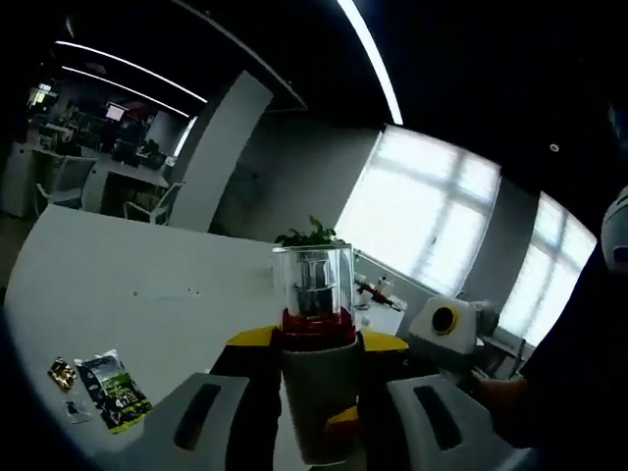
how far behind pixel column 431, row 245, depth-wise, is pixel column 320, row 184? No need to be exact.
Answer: 0.8 metres
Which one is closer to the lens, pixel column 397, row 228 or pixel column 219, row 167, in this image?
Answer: pixel column 397, row 228
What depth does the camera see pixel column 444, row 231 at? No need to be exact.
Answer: 2.1 metres
